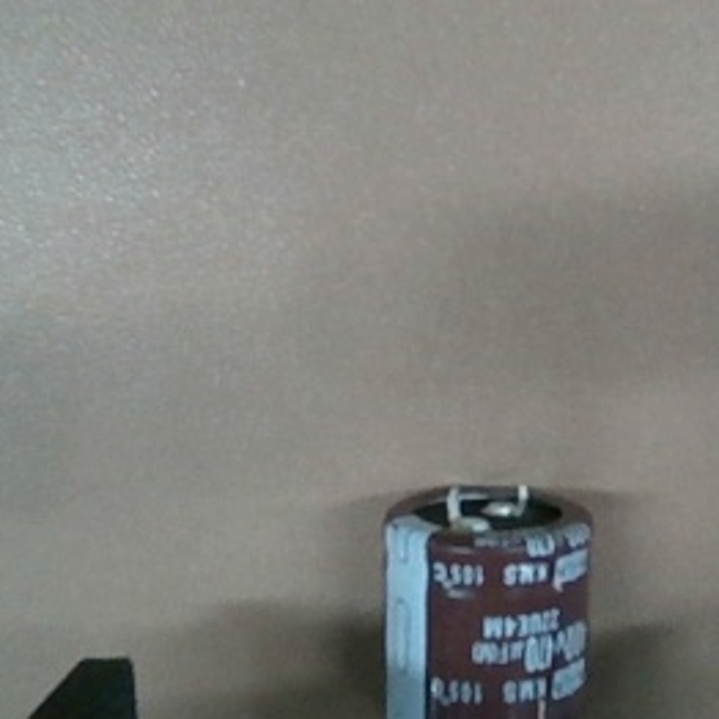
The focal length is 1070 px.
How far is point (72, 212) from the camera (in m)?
0.165
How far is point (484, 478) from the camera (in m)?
0.169
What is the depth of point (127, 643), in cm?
17.2
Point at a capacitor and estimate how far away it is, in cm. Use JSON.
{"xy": [487, 561], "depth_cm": 14.1}
